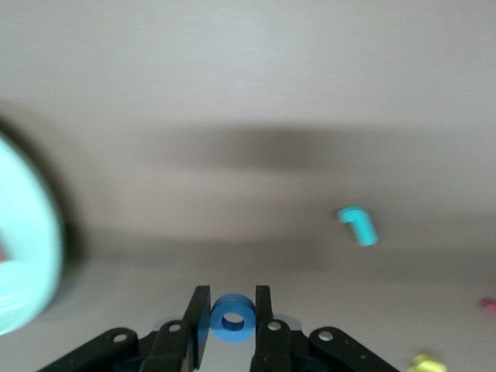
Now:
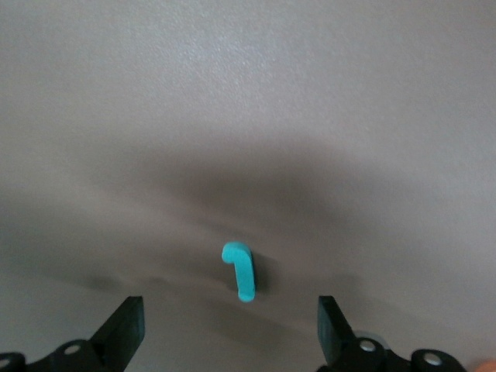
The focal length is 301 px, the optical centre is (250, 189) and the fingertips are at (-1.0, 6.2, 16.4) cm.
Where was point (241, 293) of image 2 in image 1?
[367, 239]
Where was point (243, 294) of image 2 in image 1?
[369, 240]
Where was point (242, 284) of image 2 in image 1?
[367, 233]
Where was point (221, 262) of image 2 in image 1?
[338, 223]
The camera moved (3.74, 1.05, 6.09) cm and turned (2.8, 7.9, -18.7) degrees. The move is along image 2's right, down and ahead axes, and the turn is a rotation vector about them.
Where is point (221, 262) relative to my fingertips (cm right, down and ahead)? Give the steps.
Same point in image 1: (338, 223)
Lens distortion: small
With the camera's turn undone = (338, 223) rotated by (-2.8, -7.9, 18.7) degrees = (278, 256)
Parallax in x = 278 − 221 = 57 px
Pixels from centre = 278 − 250 = 28 px
Depth = (focal length × move right − pixels from centre × move ahead) / parallax = (301 × 3.74 − 28 × 6.09) / 57 = (1125.74 − 170.52) / 57 = 955.22 / 57 = 16.8 cm
Right of the camera = (x − centre x) × depth / focal length = (221 − 250) × 16.8 / 301 = -1.6 cm
Down from the camera = (y − centre y) × depth / focal length = (262 − 189) × 16.8 / 301 = 4.1 cm
From the fingertips = (right, down, depth) − fingertips = (-1.6, 4.1, 16.8) − (-1.0, 6.2, 16.4) = (-0.6, -2.1, 0.4) cm
Between the fingers? no
